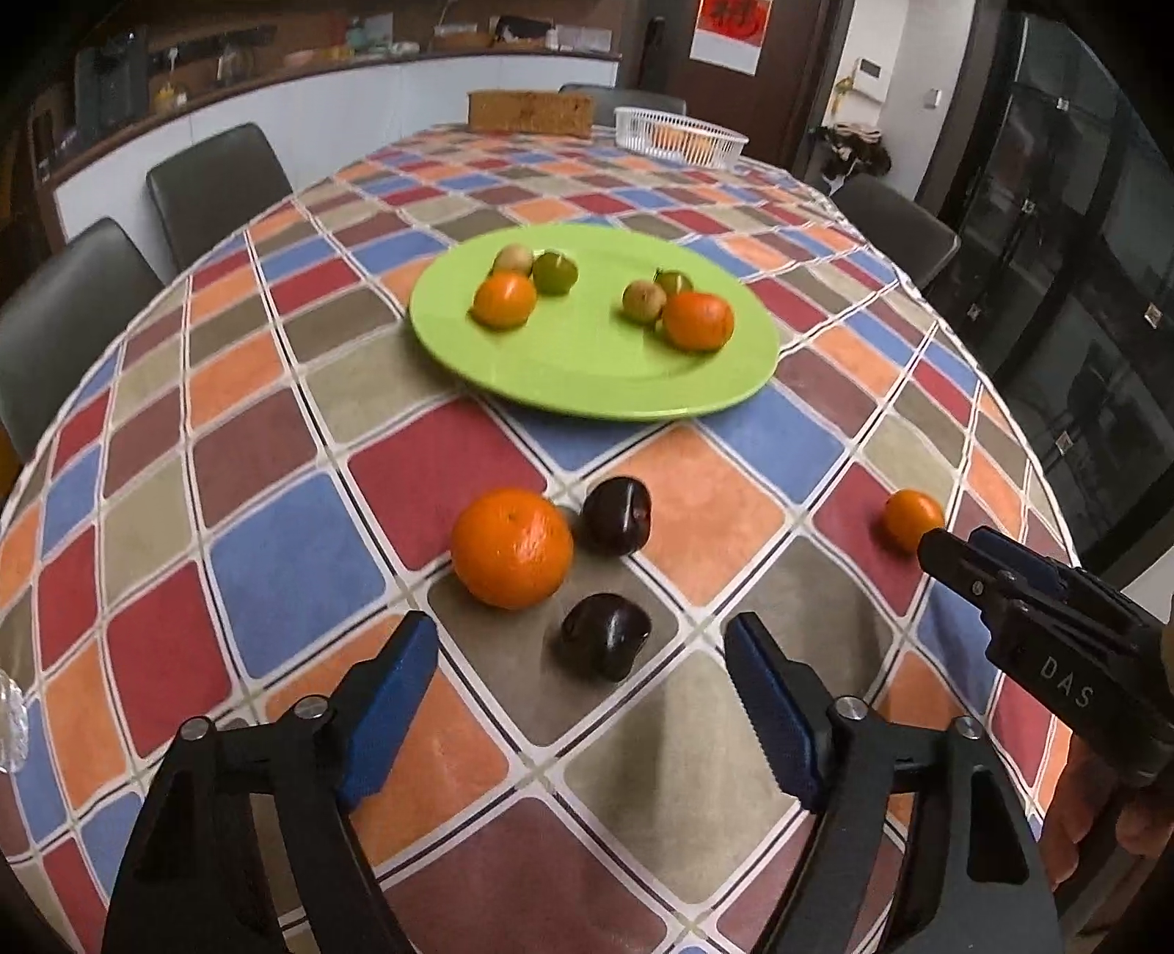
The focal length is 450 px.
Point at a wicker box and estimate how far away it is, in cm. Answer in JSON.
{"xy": [556, 120], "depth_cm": 65.9}
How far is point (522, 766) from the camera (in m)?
0.12
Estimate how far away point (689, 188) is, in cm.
50.5
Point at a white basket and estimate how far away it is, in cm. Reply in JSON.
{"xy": [654, 133], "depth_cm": 58.0}
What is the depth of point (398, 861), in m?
0.10
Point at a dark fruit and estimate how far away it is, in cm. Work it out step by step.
Position in the image: (617, 511)
Edge pixels: (616, 477), (616, 555)
Apparent span = 555 - 477 = 78 px
Actual span ≈ 2.8 cm
Distance from the camera = focal length × actual span / apparent span = 450 × 2.8 / 78 = 16.2 cm
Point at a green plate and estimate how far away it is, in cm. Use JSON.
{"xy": [580, 359], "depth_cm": 22.9}
